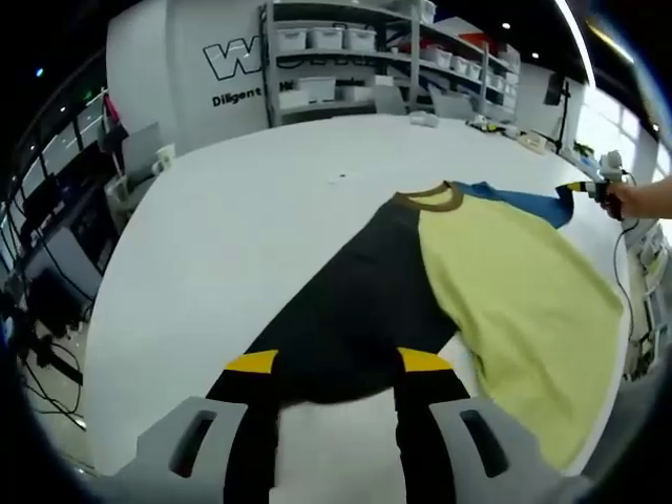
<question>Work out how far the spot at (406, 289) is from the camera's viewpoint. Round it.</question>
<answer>21 centimeters</answer>
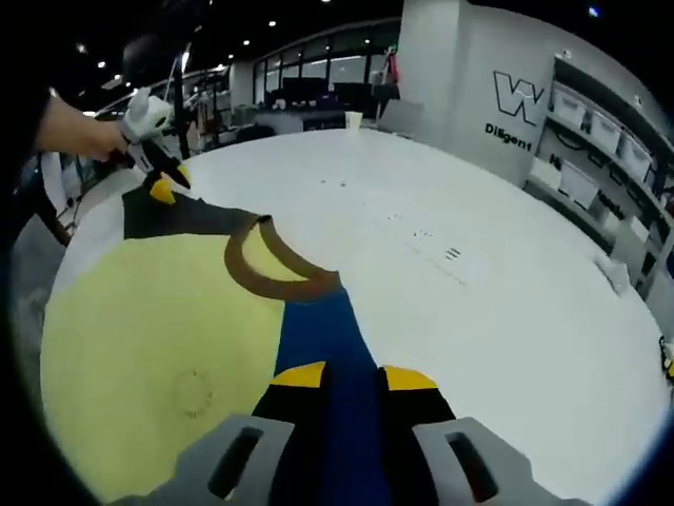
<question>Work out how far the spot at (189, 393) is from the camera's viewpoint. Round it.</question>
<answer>10 centimeters</answer>
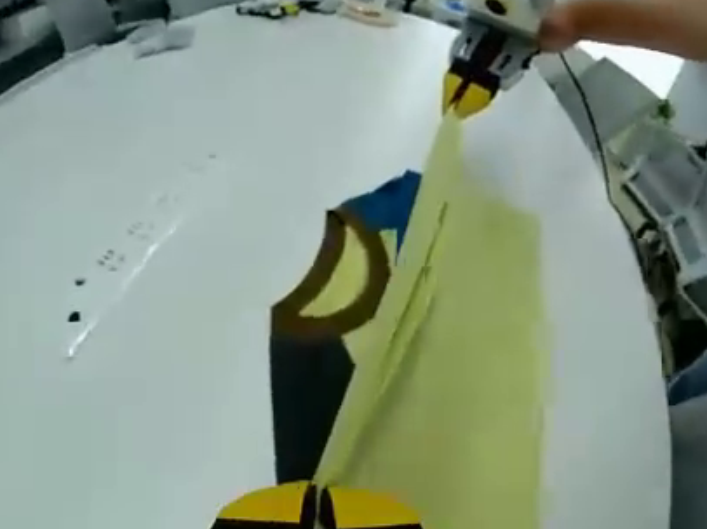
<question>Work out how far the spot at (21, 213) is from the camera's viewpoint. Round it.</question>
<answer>27 centimeters</answer>
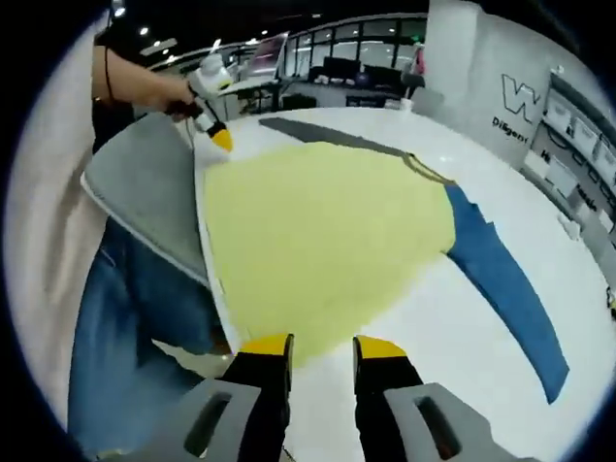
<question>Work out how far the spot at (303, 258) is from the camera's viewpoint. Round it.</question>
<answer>21 centimeters</answer>
